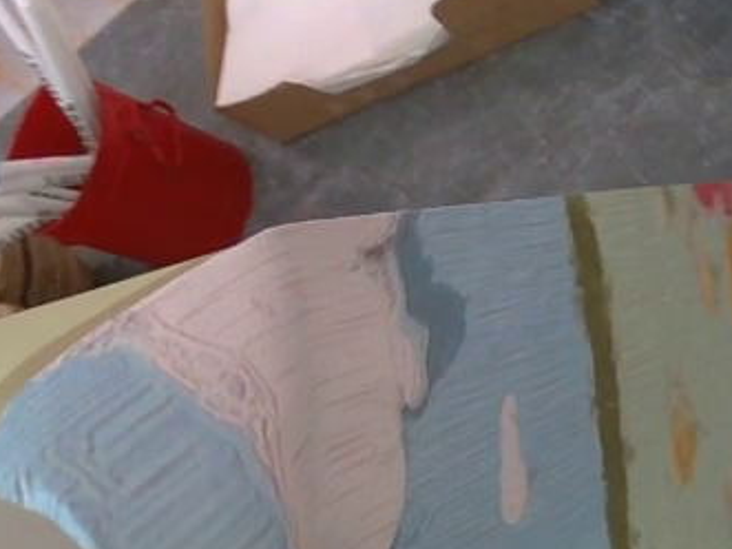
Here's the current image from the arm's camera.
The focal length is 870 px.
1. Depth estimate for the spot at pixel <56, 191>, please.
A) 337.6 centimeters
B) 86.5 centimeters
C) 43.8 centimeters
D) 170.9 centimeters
C) 43.8 centimeters
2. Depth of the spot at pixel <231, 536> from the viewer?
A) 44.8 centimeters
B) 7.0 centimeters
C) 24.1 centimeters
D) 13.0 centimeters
B) 7.0 centimeters
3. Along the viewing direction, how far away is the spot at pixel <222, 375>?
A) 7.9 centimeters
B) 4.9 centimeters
A) 7.9 centimeters
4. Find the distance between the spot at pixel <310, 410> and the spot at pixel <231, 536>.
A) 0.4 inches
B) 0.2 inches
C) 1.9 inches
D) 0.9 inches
D) 0.9 inches
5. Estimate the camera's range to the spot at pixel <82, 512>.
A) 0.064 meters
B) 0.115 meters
A) 0.064 meters
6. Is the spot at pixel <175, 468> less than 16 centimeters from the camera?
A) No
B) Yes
B) Yes
